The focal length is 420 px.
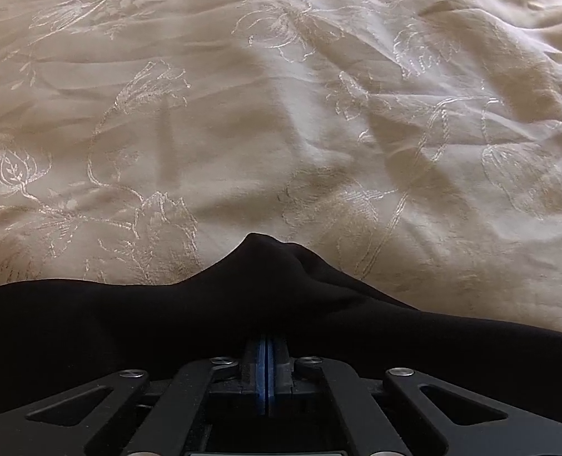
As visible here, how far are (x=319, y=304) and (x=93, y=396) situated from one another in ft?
0.243

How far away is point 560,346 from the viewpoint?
132 millimetres

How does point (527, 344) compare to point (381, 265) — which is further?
point (381, 265)

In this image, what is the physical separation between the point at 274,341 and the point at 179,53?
0.608ft

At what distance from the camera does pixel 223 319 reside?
0.413 feet

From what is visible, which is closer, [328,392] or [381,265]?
[328,392]

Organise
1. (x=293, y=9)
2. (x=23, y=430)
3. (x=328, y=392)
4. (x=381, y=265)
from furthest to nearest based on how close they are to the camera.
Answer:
(x=293, y=9) > (x=381, y=265) > (x=328, y=392) > (x=23, y=430)

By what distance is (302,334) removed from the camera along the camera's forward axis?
0.127 m

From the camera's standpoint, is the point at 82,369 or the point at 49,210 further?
the point at 49,210

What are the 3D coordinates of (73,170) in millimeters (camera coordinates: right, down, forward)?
(-107, -31, 193)

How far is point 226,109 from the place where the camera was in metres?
0.204

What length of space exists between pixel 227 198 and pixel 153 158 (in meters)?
0.046

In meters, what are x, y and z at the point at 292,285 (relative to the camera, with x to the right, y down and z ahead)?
(0.004, 0.018, 0.130)

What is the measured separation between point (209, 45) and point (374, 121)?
0.107m

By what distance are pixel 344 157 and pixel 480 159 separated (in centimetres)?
7.4

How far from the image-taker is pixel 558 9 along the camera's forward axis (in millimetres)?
276

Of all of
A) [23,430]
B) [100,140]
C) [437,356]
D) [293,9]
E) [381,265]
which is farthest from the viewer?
[293,9]

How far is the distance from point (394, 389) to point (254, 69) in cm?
18.4

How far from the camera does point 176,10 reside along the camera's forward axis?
25.2cm

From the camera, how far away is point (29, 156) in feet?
0.649

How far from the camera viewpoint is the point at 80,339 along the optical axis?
0.132 metres

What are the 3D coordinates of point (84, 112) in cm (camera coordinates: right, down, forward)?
(-11.0, -6.7, 20.9)

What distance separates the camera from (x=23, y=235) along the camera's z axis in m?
0.175
